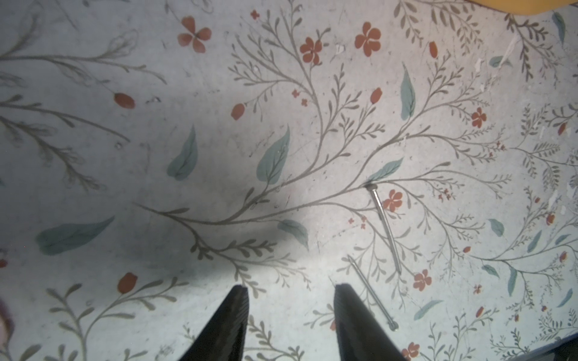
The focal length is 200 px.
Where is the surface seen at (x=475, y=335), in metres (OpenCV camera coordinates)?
(0.179, 0.139, 0.194)

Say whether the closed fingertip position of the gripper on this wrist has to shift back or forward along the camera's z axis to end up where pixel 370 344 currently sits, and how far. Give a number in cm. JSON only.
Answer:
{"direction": "back", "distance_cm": 3.4}

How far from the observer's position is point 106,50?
0.086 m

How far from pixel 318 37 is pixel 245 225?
104 millimetres

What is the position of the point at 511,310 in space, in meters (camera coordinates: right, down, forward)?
(0.224, 0.122, 0.203)

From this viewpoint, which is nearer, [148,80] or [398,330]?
[148,80]

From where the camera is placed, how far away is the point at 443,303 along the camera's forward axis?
0.568ft

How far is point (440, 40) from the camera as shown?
0.129m

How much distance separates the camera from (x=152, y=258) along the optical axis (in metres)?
0.105

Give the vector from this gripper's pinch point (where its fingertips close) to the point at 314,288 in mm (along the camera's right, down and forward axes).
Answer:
(17, 17, 40)

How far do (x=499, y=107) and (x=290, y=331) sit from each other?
21.6 cm

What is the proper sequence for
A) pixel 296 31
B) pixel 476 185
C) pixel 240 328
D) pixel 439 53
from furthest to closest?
pixel 476 185 > pixel 439 53 > pixel 296 31 > pixel 240 328

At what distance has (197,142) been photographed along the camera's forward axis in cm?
10.2

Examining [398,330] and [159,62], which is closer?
[159,62]

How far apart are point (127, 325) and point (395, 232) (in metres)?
0.171

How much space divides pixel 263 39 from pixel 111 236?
11.8cm

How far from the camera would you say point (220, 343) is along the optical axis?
6.2 centimetres

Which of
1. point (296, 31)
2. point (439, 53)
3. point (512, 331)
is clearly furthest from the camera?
point (512, 331)

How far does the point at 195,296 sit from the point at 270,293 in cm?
4.4

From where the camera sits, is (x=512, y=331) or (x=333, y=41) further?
(x=512, y=331)

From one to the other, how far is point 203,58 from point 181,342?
146 mm

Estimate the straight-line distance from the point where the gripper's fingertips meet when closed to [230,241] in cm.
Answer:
4.3

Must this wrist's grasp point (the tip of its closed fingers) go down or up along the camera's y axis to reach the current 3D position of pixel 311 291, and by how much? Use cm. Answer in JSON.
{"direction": "down", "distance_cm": 1.9}

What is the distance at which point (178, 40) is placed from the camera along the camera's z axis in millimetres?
92

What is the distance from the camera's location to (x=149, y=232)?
0.337 feet

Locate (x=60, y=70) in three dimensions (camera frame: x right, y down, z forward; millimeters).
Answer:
(-94, -43, 83)

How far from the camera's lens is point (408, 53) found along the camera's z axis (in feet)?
0.408
